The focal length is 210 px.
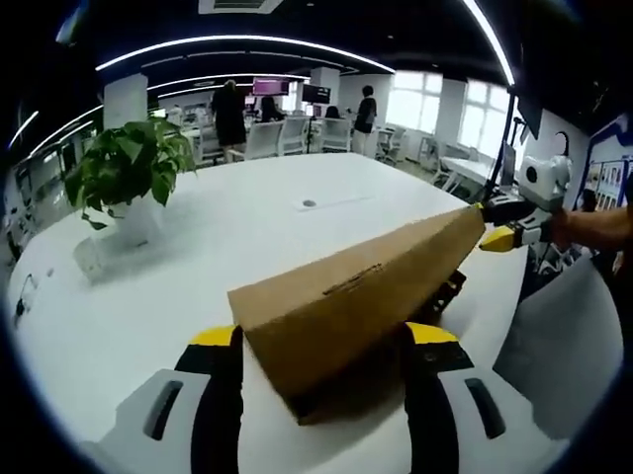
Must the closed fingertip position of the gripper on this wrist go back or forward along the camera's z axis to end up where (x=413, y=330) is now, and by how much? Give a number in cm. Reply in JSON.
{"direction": "back", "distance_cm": 2.7}

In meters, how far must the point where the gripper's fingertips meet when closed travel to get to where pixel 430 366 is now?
0.075

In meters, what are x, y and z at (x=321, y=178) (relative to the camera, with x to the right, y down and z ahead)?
(-0.008, -0.226, 0.811)

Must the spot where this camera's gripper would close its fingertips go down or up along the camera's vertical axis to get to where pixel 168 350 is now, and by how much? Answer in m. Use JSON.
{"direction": "down", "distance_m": 0.115}

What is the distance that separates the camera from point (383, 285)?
0.124m

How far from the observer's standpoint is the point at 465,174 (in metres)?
1.823

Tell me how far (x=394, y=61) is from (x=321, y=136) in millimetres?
3680

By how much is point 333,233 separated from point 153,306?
1.354ft

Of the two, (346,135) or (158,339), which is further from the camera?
(346,135)

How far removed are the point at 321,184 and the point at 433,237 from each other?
0.638m

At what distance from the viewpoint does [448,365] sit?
6.4 centimetres

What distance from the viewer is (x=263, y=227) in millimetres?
484

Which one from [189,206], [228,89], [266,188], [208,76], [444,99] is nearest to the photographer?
[189,206]

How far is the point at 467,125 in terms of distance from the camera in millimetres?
3491

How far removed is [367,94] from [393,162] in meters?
1.770

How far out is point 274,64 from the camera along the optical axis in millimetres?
4561

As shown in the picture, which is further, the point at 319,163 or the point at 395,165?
the point at 395,165

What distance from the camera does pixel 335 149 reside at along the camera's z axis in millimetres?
3228

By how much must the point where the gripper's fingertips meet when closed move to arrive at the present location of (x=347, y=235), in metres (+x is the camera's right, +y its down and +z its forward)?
(0.058, -0.049, 0.363)

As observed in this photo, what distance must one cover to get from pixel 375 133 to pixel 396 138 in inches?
35.58

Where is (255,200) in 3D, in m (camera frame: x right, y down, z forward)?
(-0.205, -0.102, 0.600)

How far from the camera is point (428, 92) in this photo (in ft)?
12.749

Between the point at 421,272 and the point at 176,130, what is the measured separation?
596 millimetres

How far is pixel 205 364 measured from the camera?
6.2 centimetres

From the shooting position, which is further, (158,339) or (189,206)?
(189,206)

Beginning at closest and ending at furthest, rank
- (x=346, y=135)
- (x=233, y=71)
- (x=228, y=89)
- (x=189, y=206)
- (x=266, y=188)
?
(x=189, y=206) → (x=266, y=188) → (x=228, y=89) → (x=346, y=135) → (x=233, y=71)

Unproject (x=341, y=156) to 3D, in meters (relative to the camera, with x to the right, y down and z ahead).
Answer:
(0.105, -0.466, 1.177)
